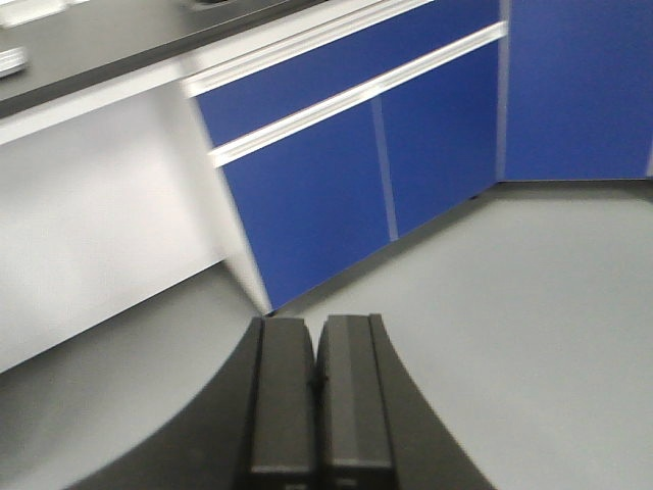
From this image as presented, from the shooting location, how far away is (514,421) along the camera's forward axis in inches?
38.44

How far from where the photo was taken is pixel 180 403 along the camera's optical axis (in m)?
1.166

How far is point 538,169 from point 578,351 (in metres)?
0.555

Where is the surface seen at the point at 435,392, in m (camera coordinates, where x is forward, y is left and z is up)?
(1.055, -0.244, -0.352)

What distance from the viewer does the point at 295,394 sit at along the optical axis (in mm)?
91

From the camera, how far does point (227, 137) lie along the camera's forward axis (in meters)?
0.953

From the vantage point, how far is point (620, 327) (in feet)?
3.591

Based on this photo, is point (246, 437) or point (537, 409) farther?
point (537, 409)

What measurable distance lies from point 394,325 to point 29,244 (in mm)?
887

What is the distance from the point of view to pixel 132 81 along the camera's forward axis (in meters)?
0.808

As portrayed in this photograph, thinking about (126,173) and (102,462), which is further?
(126,173)

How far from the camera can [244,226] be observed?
1.065 m

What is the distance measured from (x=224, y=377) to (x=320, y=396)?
0.018 meters

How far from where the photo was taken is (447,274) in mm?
1318

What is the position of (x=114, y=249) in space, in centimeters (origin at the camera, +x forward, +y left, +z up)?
(130.8, 52.5, -6.8)

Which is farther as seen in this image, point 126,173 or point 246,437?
point 126,173

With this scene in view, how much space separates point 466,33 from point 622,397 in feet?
2.709

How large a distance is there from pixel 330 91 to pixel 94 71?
448mm

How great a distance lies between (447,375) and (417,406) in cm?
107.0

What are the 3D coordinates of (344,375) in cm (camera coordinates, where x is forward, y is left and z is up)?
(9.5, -0.5, -2.9)

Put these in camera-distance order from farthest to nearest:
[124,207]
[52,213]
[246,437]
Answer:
1. [124,207]
2. [52,213]
3. [246,437]

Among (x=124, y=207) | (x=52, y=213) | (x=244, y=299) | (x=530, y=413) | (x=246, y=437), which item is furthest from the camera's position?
(x=244, y=299)

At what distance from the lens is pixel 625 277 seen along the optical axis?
1.200 meters
